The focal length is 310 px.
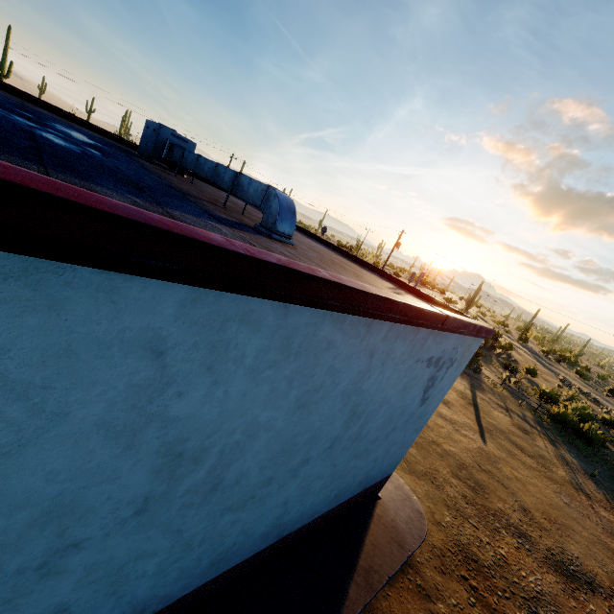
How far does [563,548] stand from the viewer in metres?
9.40

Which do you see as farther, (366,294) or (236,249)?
(366,294)

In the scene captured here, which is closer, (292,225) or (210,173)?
(292,225)

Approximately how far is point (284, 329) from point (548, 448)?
71.3 ft

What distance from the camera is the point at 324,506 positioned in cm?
552

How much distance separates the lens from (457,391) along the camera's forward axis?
19156 mm

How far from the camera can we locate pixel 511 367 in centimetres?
3359

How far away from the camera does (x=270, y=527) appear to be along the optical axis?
14.4 feet

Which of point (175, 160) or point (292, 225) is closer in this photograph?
point (292, 225)

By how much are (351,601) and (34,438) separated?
6.12 m

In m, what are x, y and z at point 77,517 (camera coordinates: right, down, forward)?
(-1.57, 1.44, 2.09)

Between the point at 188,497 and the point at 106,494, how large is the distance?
2.71ft

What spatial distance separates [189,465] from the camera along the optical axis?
8.43ft

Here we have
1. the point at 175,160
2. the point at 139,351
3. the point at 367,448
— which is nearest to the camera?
the point at 139,351

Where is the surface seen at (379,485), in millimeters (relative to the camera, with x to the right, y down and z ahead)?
(1771, 4376, 7508)

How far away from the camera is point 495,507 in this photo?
9766mm

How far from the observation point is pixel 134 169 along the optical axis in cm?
487

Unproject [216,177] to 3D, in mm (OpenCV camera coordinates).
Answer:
(-1855, -2660, 6281)

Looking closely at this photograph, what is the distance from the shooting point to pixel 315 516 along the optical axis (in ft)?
18.0

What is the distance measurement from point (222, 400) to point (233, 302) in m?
0.88

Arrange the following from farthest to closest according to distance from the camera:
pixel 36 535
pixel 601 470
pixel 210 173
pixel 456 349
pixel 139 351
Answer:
pixel 601 470, pixel 210 173, pixel 456 349, pixel 36 535, pixel 139 351

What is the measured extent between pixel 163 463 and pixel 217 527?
162 cm

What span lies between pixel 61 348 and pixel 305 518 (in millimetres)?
5128
